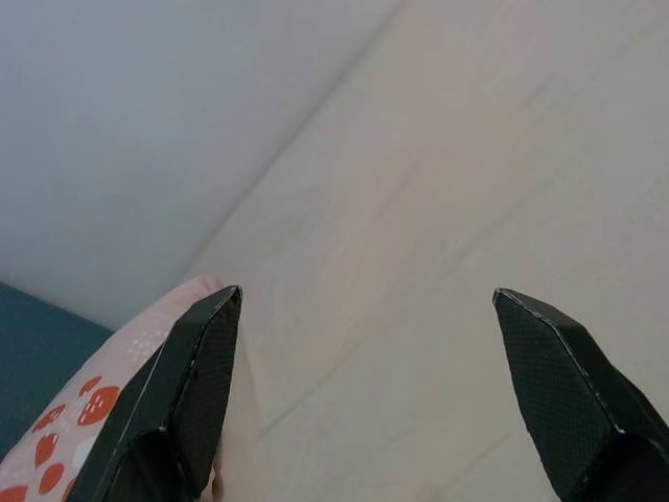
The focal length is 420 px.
what is distance of pixel [271, 437] to the camera
A) 39.7 cm
B) 19.1 cm
Answer: A
How far off is pixel [353, 80] from whoever took this picture?
A) 50.3 cm
B) 31.0 cm
C) 81.6 cm
Answer: C
Can you see whether pixel [351, 337] or pixel [286, 106] is farther from the camera?
A) pixel [351, 337]
B) pixel [286, 106]
Answer: B
Measure pixel [353, 80] to pixel [286, 106], straight line.
A) 10.5 cm
B) 16.7 cm
Answer: B
What is the distance between the camera and pixel [64, 208]?
A) 85.9 cm
B) 46.9 cm
C) 25.6 cm
Answer: A
In this picture, how far from the camera is pixel [253, 205]?
A) 187.5 cm
B) 82.6 cm
C) 282.6 cm
D) 124.4 cm
Answer: B
camera to pixel [178, 130] distance pls
A) 86.5 cm
B) 185.1 cm
C) 126.5 cm
D) 270.7 cm
Answer: A
